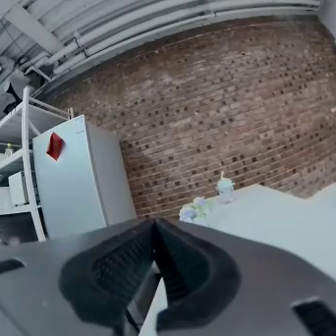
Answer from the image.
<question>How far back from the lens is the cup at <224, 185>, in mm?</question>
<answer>about 916 millimetres</answer>
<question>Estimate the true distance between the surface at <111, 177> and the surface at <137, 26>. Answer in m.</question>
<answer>about 1.535 metres</answer>
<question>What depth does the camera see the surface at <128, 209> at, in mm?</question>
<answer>about 1202 millimetres</answer>
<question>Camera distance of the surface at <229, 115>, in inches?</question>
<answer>about 50.8 inches</answer>
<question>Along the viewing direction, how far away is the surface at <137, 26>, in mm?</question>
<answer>about 1094 millimetres</answer>
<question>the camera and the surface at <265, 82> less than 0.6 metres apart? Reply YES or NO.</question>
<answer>NO</answer>
